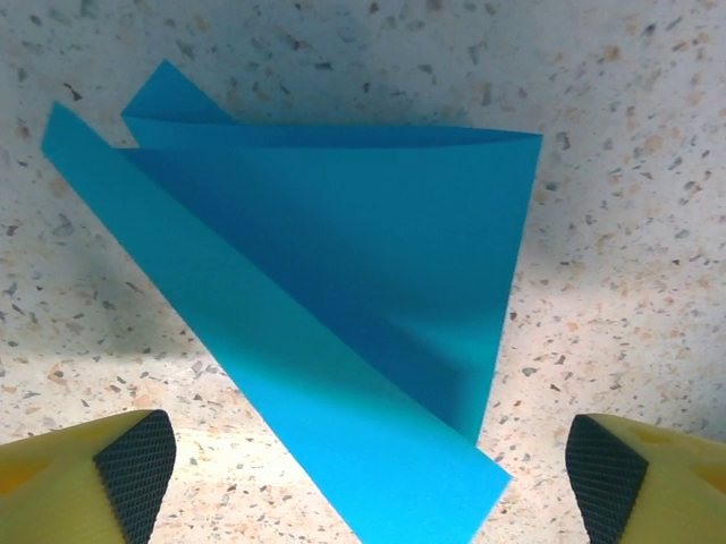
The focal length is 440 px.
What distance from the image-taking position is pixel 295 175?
92 mm

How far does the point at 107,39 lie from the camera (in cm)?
7.9

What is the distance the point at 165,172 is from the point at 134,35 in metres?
0.025

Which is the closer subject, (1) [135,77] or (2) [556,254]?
(1) [135,77]

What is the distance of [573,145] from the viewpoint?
0.101 m

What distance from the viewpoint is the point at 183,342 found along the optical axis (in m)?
0.108

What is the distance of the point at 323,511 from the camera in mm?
141

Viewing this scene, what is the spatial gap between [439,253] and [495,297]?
0.019 meters

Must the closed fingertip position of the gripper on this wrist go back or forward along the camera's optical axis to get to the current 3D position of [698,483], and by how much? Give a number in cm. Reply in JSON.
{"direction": "back", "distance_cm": 3.0}

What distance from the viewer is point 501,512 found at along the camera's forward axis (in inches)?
6.07

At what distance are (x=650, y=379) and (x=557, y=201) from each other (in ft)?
0.241

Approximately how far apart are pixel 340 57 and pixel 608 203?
7.3cm

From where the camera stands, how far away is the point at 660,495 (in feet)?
0.213

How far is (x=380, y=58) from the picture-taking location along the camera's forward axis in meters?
0.087

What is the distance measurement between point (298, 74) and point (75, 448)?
7.8 centimetres

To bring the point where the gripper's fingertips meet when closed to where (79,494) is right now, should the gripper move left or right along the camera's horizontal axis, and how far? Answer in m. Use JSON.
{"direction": "left", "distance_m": 0.044}

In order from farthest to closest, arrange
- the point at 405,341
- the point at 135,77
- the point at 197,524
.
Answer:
1. the point at 197,524
2. the point at 405,341
3. the point at 135,77

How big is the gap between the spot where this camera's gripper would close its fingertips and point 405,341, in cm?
2.7

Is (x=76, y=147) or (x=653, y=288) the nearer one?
(x=76, y=147)

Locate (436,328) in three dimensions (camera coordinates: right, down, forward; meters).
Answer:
(0.019, 0.014, 0.112)

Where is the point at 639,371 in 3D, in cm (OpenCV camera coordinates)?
(8.5, 3.1, 13.5)

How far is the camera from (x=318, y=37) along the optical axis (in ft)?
0.277

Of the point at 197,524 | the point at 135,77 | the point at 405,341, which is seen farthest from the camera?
the point at 197,524

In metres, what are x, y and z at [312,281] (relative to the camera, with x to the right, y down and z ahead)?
(-0.012, 0.002, 0.102)

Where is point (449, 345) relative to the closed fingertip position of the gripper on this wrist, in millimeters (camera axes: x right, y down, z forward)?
(21, -15, 22)

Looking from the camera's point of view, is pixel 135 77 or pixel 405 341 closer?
pixel 135 77

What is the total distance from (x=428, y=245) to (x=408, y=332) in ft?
0.078
